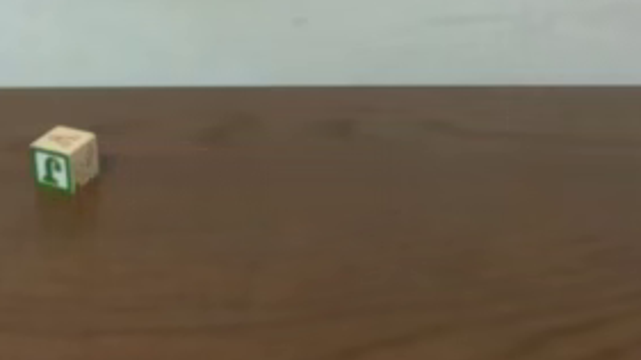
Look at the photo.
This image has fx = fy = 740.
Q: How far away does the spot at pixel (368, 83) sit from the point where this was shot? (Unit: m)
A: 0.652
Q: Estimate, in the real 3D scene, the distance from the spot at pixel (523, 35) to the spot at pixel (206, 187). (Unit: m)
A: 0.323
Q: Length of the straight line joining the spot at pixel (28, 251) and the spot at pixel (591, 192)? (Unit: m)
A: 0.357
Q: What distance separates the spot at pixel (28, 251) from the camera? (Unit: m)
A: 0.407
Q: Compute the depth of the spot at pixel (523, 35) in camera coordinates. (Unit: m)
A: 0.644
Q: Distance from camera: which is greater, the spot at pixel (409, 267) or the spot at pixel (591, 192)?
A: spot at pixel (591, 192)
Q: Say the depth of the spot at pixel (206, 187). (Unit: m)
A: 0.478
